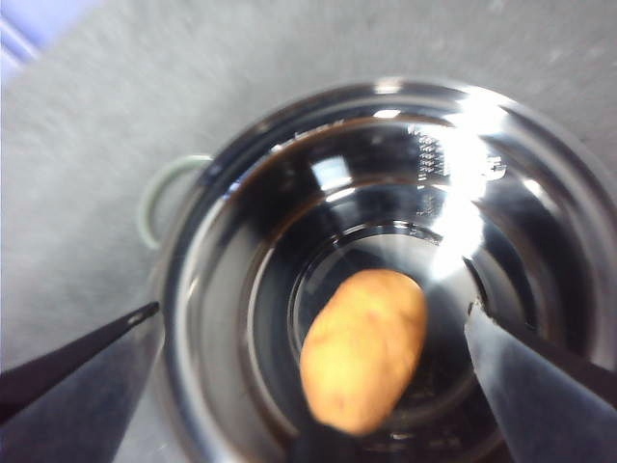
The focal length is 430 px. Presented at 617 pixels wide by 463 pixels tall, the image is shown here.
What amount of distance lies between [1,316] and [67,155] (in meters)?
0.173

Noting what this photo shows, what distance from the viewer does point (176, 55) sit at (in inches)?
19.02

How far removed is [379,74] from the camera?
414 millimetres

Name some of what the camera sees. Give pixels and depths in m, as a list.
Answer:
- potato [365, 348]: 0.222 m

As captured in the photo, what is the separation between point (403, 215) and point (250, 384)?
0.494 feet

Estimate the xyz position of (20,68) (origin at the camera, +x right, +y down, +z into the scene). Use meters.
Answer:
(-0.365, -0.199, 0.536)

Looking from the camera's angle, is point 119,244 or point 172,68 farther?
point 172,68

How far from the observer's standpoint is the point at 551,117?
362 millimetres

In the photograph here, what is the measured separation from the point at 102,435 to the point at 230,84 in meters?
0.405

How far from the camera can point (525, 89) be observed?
14.89 inches

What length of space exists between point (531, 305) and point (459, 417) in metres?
0.077

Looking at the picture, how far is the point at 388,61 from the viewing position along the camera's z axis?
16.44 inches

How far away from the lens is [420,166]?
26.4 centimetres

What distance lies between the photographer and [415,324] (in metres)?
0.228

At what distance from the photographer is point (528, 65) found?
38.7 cm

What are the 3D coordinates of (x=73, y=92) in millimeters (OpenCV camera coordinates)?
(-277, -158, 499)

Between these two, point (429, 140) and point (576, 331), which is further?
point (429, 140)

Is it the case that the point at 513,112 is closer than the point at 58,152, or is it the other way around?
the point at 513,112
